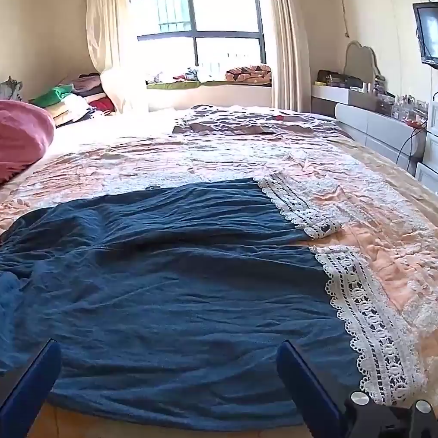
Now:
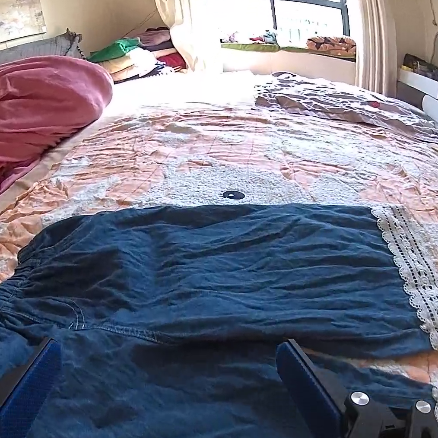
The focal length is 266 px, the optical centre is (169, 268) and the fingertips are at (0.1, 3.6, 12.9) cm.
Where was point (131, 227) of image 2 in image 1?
[84, 208]
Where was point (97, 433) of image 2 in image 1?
[73, 305]
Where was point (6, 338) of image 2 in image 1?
[0, 275]
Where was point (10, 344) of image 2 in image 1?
[4, 278]
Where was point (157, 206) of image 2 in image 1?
[100, 196]
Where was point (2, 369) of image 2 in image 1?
out of view
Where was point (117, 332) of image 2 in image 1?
[82, 251]
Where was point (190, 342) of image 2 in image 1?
[130, 246]
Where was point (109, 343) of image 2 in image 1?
[77, 256]
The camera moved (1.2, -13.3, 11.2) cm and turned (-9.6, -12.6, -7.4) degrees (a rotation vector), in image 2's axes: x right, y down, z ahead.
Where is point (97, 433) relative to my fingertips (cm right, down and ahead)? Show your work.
Match in image 1: (73, 305)
Lens distortion: too large to triangulate
Depth by eye: about 15.6 cm
Right of the camera: about -5.1 cm
Down from the camera: about 11.7 cm
From the fingertips = (right, down, depth) - fingertips = (-5.1, 11.7, 15.6) - (0.1, 3.6, 12.9) = (-5.2, 8.1, 2.7) cm
Would closing now pinch that exact spot? no
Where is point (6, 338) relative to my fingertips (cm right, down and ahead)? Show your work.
Match in image 1: (0, 275)
Lens distortion: too large to triangulate
Depth by eye: about 21.2 cm
Right of the camera: about -15.5 cm
Down from the camera: about 6.7 cm
From the fingertips = (right, down, depth) - fingertips = (-15.5, 6.7, 21.2) - (0.1, 3.6, 12.9) = (-15.6, 3.1, 8.3) cm
Would closing now pinch that exact spot? no
